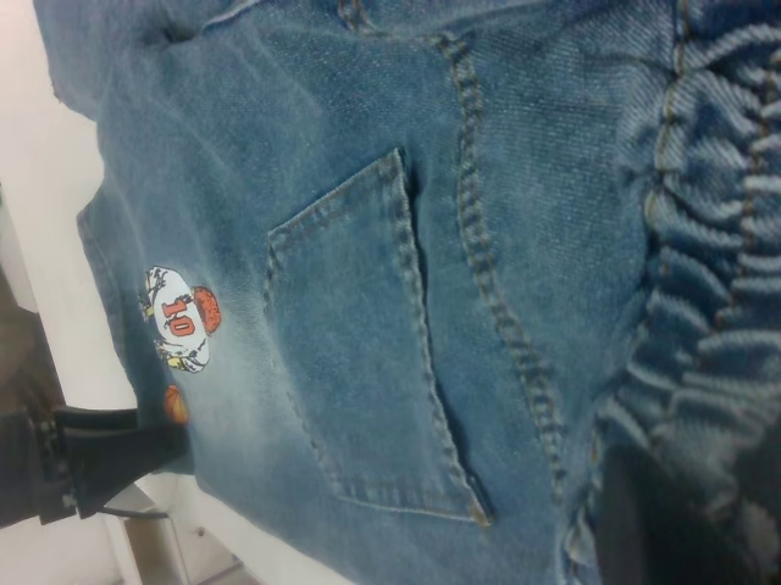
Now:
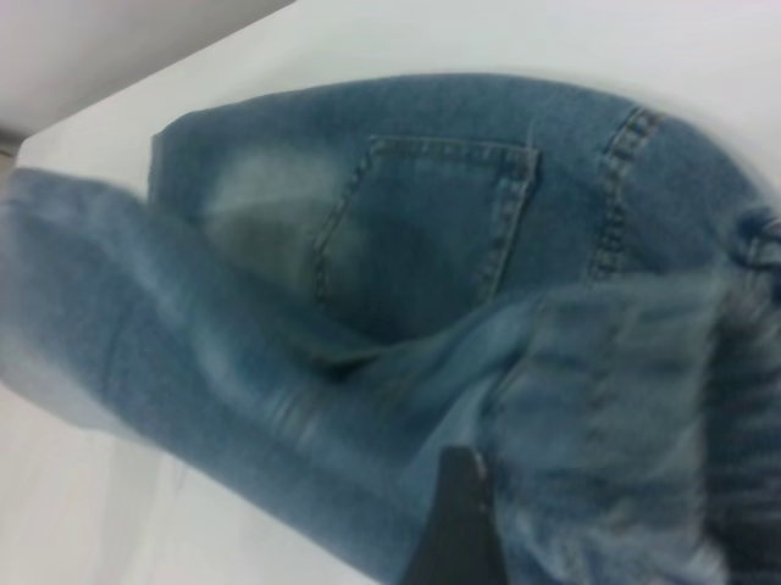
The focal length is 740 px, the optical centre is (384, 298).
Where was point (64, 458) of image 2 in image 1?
[69, 200]
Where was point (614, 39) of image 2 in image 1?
out of view
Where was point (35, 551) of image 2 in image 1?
[85, 305]
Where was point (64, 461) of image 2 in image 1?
[70, 203]
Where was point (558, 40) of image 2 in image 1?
out of view
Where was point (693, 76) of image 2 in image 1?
out of view
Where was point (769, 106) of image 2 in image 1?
out of view
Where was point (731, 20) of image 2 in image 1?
out of view
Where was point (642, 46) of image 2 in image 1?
out of view
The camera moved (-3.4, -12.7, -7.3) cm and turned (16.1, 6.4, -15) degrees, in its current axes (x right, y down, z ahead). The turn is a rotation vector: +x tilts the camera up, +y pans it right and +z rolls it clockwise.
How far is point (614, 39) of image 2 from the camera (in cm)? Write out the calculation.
In image 1: out of view, so can't triangulate
Depth ≈ 32.1 cm
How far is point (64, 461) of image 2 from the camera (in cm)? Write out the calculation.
In image 1: (70, 203)
Lens distortion: small
Without the rotation = (70, 203) rotated by (-16.1, -6.4, 15) degrees = (-18, 318)
Disparity in y = 318 - 461 = -143 px
Pixels from centre = 318 - 298 = 20 px
Depth = (focal length · move down - pixels from centre · move ahead) / disparity = (740 · (-12.7) - 20 · (-7.3)) / (-143) = (-9398 - (-146)) / (-143) = -9252 / (-143) = 64.7 cm
